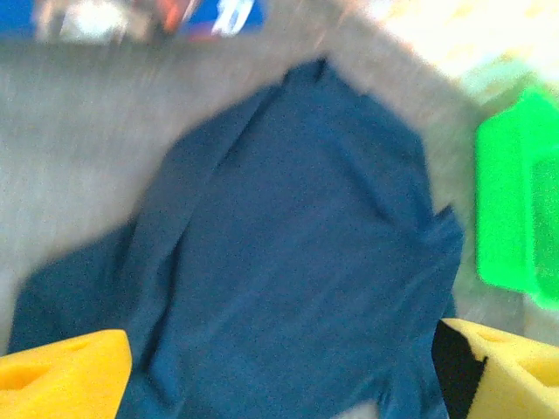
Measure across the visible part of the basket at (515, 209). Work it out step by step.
Physical size ~ 32.2 cm
Edge pixels: (517, 99), (517, 291)
Apparent size = 291 - 99 = 192 px
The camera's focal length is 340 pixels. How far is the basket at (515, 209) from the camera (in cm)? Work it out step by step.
Depth = focal length * physical size / apparent size = 340 * 32.2 / 192 = 57.0 cm
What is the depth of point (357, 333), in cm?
42.7
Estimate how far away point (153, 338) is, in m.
0.30
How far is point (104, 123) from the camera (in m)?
0.30
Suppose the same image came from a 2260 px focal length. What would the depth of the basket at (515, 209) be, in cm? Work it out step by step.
Depth = focal length * physical size / apparent size = 2260 * 32.2 / 192 = 379.0 cm
